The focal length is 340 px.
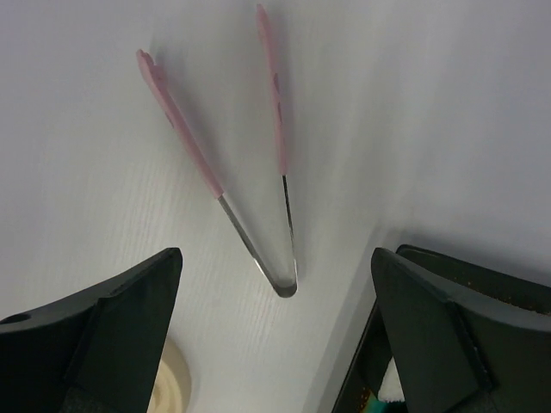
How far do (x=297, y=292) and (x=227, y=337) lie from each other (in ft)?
0.209

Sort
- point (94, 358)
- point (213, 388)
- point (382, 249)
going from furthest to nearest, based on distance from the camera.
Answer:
point (213, 388)
point (382, 249)
point (94, 358)

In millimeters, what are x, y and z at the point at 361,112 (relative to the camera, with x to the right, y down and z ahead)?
(53, -63, 218)

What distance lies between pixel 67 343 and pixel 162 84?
0.598 ft

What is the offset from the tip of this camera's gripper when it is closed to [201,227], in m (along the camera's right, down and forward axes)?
(-0.052, -0.007, 0.085)

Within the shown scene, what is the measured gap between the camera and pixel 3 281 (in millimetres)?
244

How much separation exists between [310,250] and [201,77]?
0.444ft

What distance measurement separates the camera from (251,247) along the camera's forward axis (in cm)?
23.6

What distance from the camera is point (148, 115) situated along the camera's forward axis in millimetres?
219

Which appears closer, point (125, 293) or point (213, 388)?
point (125, 293)

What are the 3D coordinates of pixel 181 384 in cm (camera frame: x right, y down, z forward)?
(-7.2, 12.9, 24.7)

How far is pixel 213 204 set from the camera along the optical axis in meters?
0.231

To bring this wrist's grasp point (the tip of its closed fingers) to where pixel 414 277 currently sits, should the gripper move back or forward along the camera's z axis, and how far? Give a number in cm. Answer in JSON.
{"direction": "back", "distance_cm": 4.5}

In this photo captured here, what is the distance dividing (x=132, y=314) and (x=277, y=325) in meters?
0.164

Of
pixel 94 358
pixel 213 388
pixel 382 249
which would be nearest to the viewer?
pixel 94 358

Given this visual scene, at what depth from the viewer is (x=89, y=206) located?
9.12 inches

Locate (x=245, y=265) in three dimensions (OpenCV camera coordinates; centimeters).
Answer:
(-2.4, 3.9, 24.0)

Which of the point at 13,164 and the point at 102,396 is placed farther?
the point at 13,164

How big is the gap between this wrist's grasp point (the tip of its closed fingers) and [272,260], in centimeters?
9.1

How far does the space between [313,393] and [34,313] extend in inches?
9.23

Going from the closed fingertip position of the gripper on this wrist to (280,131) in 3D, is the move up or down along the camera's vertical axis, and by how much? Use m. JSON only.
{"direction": "up", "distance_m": 0.071}

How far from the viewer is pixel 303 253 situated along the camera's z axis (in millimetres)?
237

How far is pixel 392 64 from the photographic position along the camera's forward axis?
212 millimetres

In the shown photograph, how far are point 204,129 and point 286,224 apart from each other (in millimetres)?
83

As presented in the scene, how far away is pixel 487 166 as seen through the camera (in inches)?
8.82

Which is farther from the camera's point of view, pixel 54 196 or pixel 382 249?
pixel 54 196

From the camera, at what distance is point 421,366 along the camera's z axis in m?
0.099
